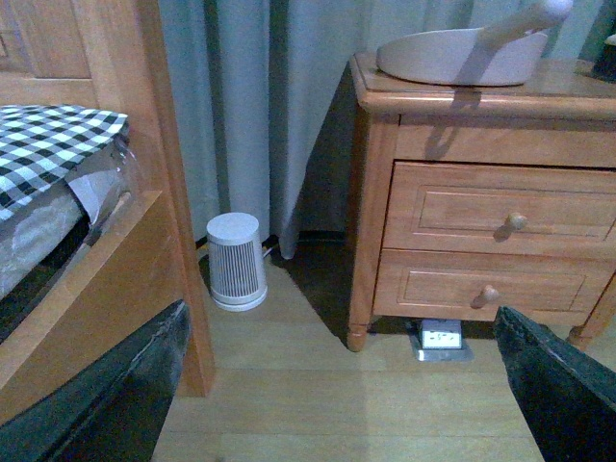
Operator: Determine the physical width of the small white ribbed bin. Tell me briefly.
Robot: About 118 mm.
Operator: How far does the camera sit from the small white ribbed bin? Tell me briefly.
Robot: Roughly 850 mm.
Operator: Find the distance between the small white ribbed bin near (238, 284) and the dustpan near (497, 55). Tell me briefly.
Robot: Approximately 635 mm.
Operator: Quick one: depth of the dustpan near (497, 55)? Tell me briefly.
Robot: About 497 mm.
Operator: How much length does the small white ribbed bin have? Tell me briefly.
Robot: Looks like 226 mm.
